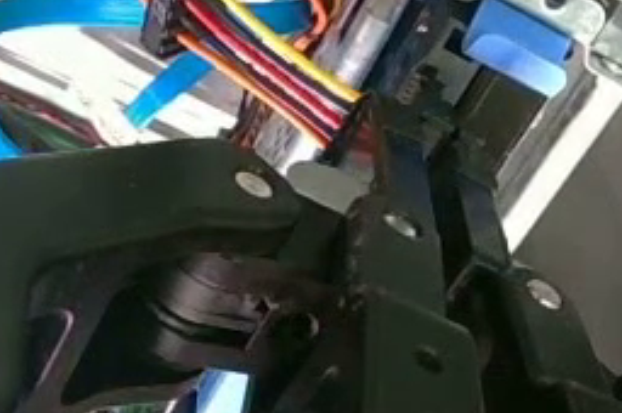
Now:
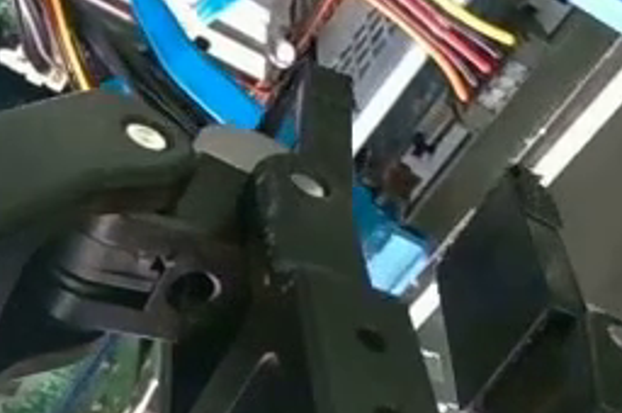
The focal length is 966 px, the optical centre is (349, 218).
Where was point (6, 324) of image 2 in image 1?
on the gripper
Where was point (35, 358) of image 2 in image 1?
on the gripper
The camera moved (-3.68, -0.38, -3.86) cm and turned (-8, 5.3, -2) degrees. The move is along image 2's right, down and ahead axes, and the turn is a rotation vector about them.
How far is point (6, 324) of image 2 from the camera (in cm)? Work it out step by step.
In image 1: it moves with the camera, so can't triangulate
Depth ~ 10.4 cm
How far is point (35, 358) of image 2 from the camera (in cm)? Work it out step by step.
In image 1: it moves with the camera, so can't triangulate
Depth ~ 10.5 cm
